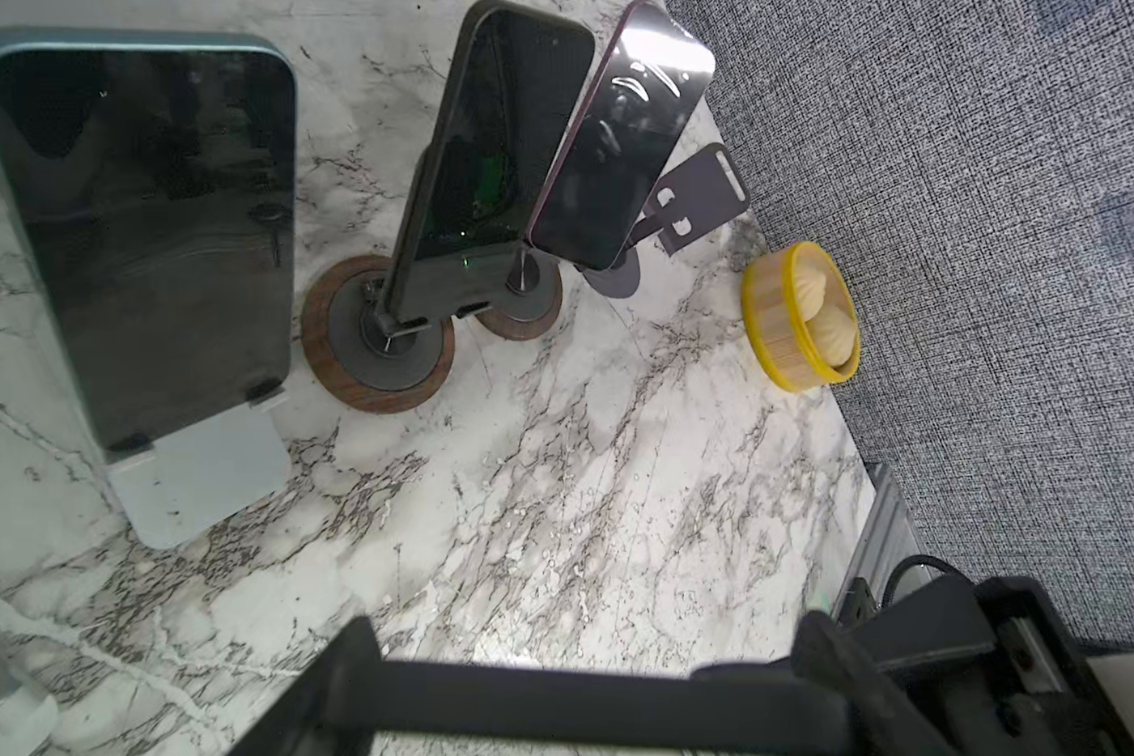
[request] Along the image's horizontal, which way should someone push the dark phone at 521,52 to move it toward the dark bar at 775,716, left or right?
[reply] right
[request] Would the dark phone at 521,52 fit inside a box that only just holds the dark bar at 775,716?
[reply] no
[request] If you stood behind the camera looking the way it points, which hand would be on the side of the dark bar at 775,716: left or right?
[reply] right
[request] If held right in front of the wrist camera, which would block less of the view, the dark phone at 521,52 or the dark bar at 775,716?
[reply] the dark bar
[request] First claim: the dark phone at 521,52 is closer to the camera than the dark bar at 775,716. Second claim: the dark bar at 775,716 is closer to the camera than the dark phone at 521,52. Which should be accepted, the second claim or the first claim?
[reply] the second claim
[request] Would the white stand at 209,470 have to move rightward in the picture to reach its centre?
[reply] yes
